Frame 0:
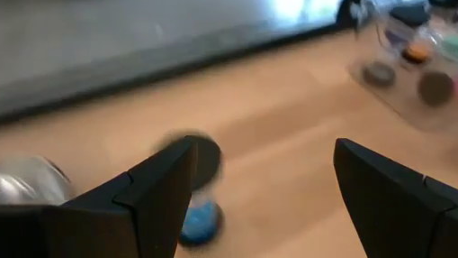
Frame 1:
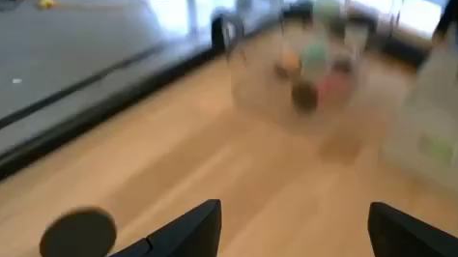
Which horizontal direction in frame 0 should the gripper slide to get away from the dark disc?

left

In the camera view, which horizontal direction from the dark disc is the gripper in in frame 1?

right

